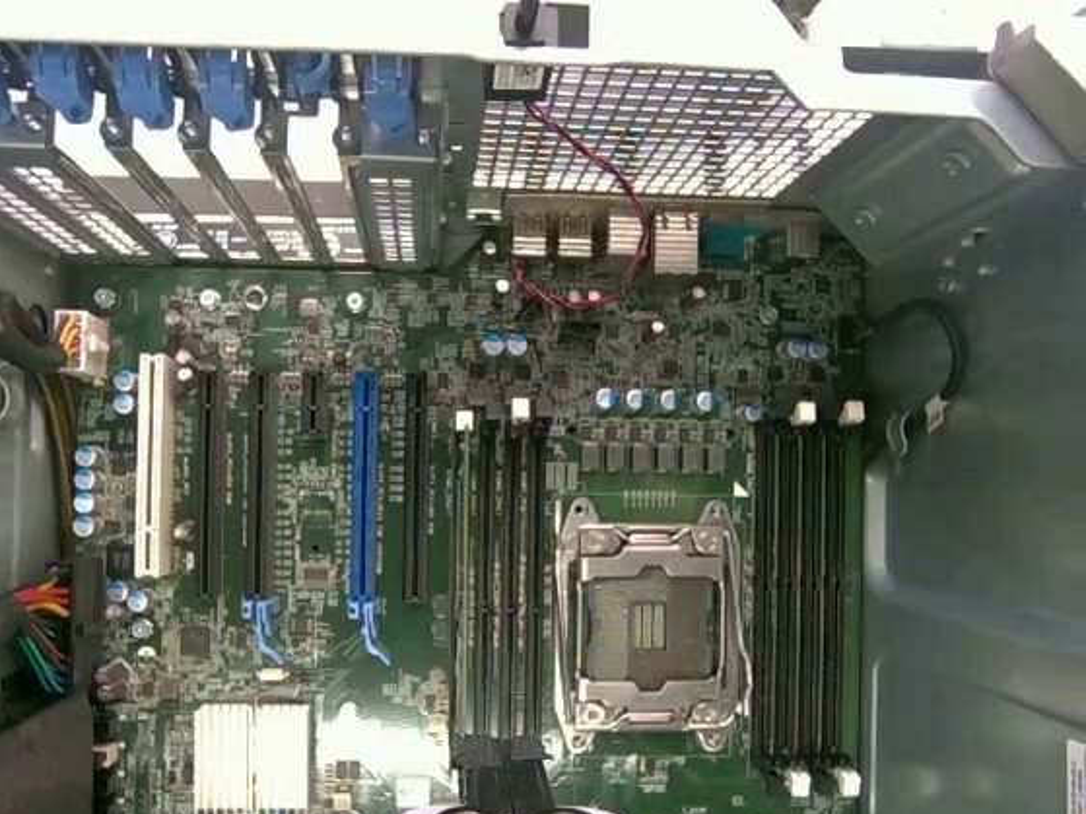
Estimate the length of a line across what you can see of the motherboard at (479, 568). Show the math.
True size ≈ 30.8 cm
Edge pixels: (110, 580), (860, 556)
Size in pixels = √((860 - 110)² + (580 - 556)²) = 750 px
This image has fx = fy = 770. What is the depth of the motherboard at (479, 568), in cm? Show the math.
Depth = focal length × true size / size in pixels = 770 × 30.8 / 750 = 31.6 cm
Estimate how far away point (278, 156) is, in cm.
20.7
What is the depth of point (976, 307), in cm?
25.8
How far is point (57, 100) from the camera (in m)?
0.19
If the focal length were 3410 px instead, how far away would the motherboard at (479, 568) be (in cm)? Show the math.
Depth = focal length × true size / size in pixels = 3410 × 30.8 / 750 = 140.0 cm
